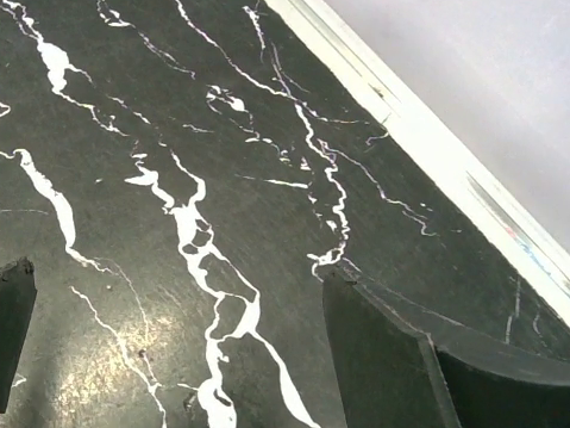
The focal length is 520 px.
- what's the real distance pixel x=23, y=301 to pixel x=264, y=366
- around 3.8 inches
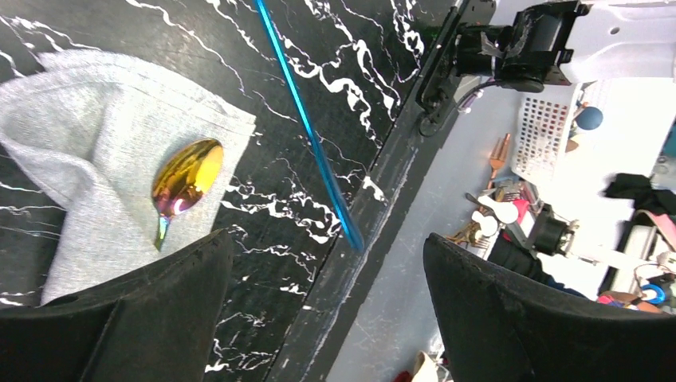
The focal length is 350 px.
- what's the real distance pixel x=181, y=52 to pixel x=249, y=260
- around 7.5 inches
